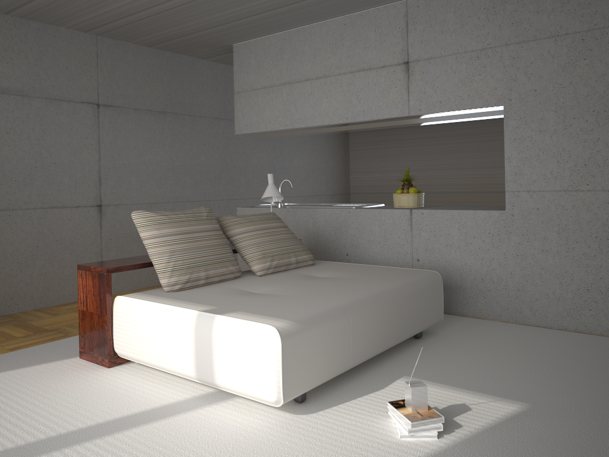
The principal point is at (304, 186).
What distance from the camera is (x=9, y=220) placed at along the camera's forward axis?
5516 mm

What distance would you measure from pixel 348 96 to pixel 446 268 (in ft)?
6.92

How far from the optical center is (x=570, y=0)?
441cm

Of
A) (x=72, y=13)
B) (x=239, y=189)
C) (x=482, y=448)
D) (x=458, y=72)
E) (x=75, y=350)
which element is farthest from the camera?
(x=239, y=189)

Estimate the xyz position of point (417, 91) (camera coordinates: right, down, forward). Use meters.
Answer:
(1.13, -0.96, 5.28)

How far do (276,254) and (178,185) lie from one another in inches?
122

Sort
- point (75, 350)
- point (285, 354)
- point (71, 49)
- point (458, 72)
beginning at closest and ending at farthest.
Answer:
point (285, 354)
point (75, 350)
point (458, 72)
point (71, 49)

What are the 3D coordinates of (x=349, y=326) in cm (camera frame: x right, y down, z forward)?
(29, 89, 334)

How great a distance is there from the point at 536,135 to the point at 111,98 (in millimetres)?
4832

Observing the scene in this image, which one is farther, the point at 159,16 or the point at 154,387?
the point at 159,16

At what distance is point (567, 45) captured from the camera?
4.43m

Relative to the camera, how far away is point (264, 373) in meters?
2.86

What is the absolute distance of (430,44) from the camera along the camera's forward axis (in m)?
5.19

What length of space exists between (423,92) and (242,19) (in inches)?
85.9

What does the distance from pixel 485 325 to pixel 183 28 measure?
14.9 feet

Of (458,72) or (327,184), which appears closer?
(458,72)

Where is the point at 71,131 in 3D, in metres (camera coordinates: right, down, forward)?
(-2.69, -0.64, 6.06)

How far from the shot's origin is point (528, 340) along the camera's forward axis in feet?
13.8

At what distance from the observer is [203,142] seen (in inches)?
300

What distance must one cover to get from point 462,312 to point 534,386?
1759mm

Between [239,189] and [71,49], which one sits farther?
[239,189]

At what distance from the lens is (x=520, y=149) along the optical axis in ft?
15.4

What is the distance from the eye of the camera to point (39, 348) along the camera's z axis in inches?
169
